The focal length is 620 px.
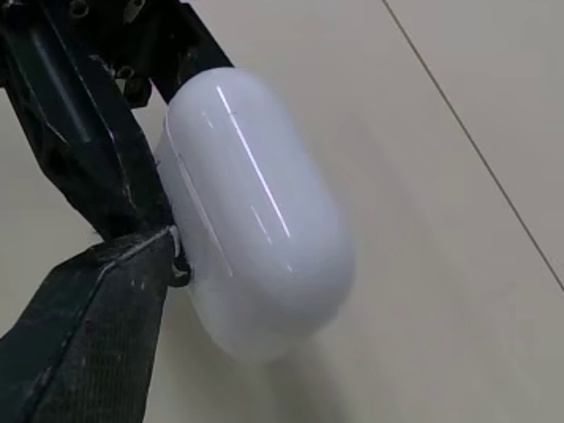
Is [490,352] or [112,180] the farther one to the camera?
[490,352]

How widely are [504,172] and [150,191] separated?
10.53 inches

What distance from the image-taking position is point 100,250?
90mm

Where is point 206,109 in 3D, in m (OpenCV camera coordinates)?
(-0.015, -0.020, 0.122)

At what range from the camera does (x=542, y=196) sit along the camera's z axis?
0.328m

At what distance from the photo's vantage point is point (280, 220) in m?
0.102

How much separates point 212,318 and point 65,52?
67 millimetres

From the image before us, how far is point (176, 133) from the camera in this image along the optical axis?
124 mm

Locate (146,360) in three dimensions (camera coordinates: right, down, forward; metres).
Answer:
(-0.019, 0.021, 0.091)

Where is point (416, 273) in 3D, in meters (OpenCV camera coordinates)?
(0.063, 0.029, 0.285)

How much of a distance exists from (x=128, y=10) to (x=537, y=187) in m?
0.254

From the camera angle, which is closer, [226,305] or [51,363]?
[51,363]

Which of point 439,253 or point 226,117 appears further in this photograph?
point 439,253

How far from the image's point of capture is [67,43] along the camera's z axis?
0.136 meters

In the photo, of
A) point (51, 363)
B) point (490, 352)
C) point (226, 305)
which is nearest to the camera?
point (51, 363)

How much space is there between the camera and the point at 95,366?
0.236 feet

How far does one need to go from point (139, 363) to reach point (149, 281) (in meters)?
0.012

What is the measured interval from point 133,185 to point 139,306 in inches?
1.35

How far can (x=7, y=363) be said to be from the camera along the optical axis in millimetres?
67

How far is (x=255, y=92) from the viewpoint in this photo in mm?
126

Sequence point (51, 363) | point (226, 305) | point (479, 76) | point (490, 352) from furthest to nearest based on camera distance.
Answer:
1. point (479, 76)
2. point (490, 352)
3. point (226, 305)
4. point (51, 363)

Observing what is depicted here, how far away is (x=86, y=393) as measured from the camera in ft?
0.229

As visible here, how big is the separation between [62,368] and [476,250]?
0.261m
